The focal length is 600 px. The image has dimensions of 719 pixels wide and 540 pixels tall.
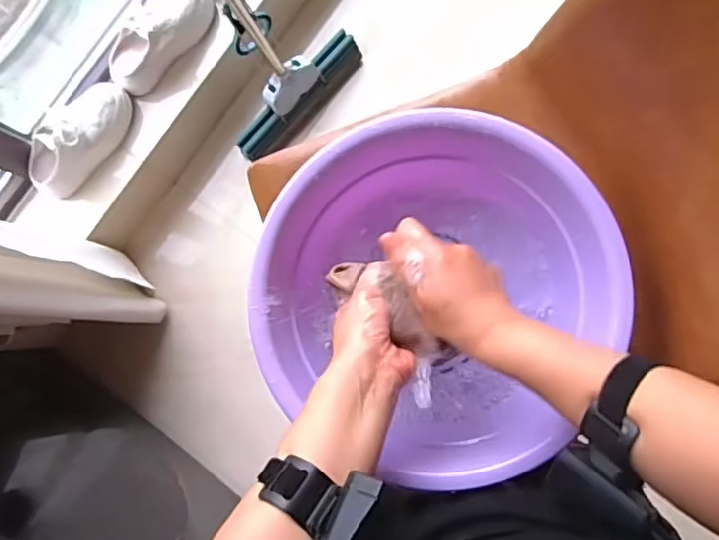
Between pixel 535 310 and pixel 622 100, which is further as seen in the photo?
pixel 535 310

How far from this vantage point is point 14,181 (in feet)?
4.210

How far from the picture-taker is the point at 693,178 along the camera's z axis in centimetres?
43.6

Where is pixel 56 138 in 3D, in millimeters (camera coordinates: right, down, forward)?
(-622, -270, 1223)

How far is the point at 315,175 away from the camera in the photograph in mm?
546

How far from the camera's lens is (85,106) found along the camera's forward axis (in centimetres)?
125.4

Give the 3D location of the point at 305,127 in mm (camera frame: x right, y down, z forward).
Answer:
(-132, -348, 1455)

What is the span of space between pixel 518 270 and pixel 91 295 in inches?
38.23

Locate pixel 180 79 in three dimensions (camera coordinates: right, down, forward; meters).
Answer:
(-0.410, -0.435, 1.366)

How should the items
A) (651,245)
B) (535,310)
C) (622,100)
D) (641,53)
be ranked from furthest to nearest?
(535,310), (651,245), (622,100), (641,53)

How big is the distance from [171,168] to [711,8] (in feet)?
4.225

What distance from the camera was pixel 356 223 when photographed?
0.619 m

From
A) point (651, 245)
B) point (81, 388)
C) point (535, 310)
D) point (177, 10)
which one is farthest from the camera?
point (81, 388)

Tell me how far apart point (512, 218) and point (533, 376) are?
0.690ft

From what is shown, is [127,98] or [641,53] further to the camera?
[127,98]

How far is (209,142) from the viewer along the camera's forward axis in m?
1.501

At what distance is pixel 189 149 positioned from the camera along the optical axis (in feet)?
4.830

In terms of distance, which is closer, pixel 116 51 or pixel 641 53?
pixel 641 53

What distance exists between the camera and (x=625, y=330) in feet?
1.644

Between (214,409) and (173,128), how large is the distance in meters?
0.752

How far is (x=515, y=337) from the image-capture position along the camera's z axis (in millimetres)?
453

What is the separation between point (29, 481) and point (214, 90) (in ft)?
3.255

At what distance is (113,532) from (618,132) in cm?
112.8
